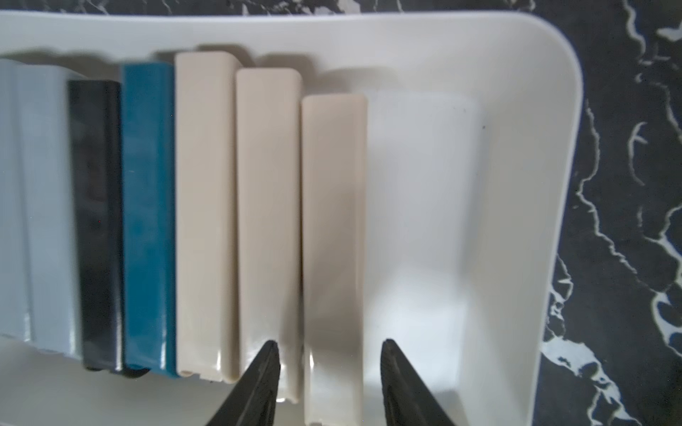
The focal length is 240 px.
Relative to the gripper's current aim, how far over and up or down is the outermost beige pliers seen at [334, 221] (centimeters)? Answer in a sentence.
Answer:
To line the gripper up with the outermost beige pliers seen at [334, 221], it should move 0.0 centimetres to the right and 4.3 centimetres up.
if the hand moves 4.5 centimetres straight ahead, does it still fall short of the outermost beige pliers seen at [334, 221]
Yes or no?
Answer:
No
